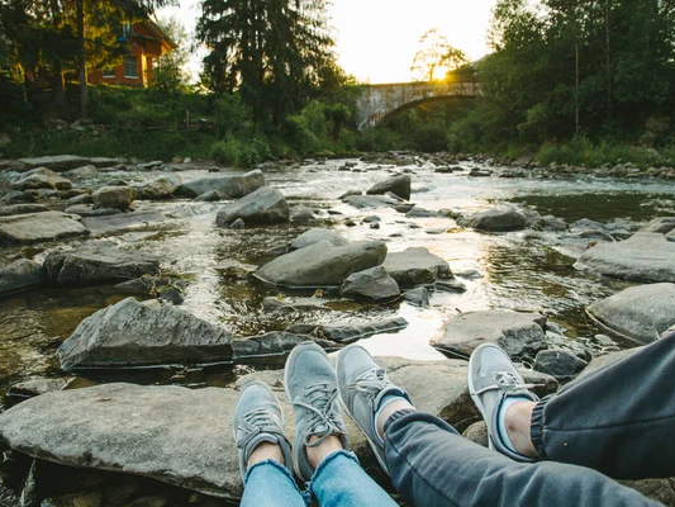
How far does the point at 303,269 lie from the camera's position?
4228mm

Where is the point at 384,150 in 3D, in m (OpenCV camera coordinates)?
(3.47, -7.63, 37.14)

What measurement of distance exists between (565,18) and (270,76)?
1486 centimetres

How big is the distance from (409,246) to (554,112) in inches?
849

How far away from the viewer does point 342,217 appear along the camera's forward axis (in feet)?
25.8

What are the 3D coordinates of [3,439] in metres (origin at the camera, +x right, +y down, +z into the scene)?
(-1.19, 0.66, 1.80)

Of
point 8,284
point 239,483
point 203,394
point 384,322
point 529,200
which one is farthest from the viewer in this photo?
point 529,200

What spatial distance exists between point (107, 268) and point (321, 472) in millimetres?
3410

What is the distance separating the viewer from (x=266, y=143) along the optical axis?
22.7 metres

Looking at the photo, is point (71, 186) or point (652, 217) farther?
point (71, 186)

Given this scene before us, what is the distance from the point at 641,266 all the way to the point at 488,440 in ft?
11.2

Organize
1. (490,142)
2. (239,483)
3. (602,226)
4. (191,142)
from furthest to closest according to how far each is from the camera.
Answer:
1. (490,142)
2. (191,142)
3. (602,226)
4. (239,483)

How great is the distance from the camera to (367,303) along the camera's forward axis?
12.3 feet

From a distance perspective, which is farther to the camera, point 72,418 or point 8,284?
point 8,284

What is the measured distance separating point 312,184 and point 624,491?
12.6 m

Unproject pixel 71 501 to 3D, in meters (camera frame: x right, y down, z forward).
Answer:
(-0.85, 0.79, 1.62)

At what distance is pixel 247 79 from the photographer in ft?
86.2

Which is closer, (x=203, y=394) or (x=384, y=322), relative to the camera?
(x=203, y=394)

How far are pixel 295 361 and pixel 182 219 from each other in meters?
5.90

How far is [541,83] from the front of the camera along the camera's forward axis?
83.1ft

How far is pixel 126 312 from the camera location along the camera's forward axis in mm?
2750

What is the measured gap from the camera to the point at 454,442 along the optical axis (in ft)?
4.43

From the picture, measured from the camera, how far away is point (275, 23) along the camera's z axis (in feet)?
84.8
